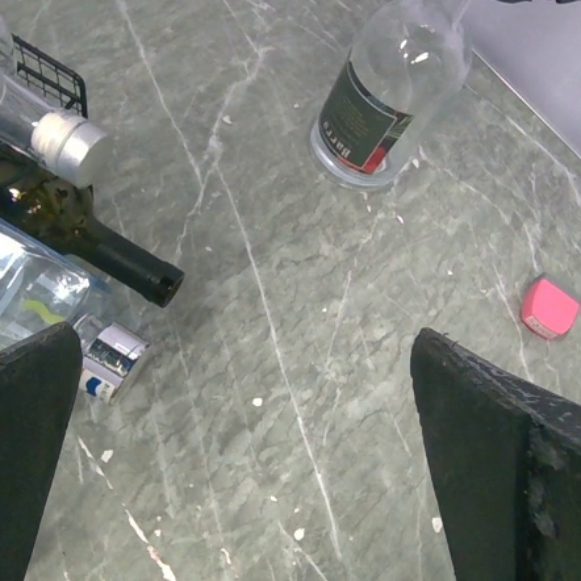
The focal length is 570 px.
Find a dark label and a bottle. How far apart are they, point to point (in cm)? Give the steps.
Dark label: at (363, 126), depth ≈ 46.7 cm
Bottle: at (405, 69), depth ≈ 42.3 cm
Difference in the image plane ≈ 4.1 cm
Depth difference = 46.7 - 42.3 = 4.4 cm
Straight-line distance = sqrt(difference in the image plane^2 + depth difference^2) = sqrt(4.1^2 + 4.4^2) = 6.0 cm
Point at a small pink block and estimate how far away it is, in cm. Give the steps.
Pixel: (548, 314)
Opposite edges: (526, 295), (570, 325)
Size in pixels = sqrt((570 - 526)^2 + (325 - 295)^2) = 53 px
Real size ≈ 4.7 cm
Depth = focal length * real size / size in pixels = 570 * 4.7 / 53 = 50.5 cm
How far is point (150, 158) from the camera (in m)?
0.496
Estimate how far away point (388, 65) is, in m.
0.429
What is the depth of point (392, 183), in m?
0.555
